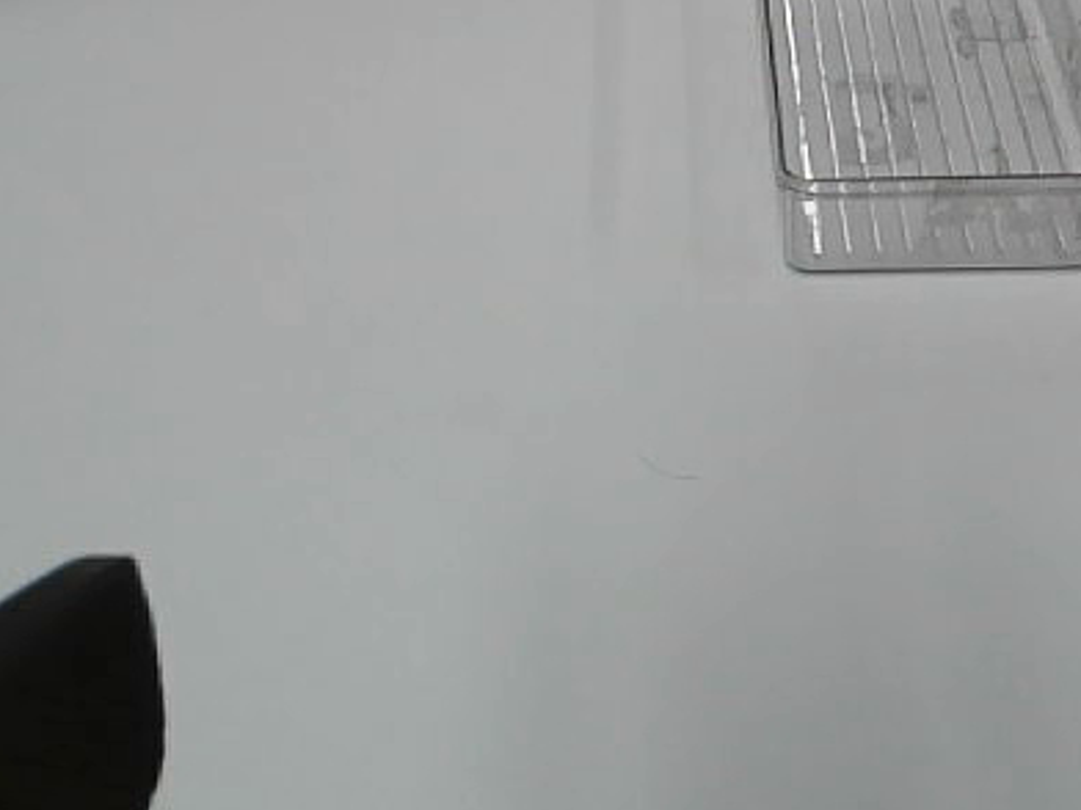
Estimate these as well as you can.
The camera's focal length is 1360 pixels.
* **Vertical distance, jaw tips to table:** 242 mm
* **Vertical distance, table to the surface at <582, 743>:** 0 mm
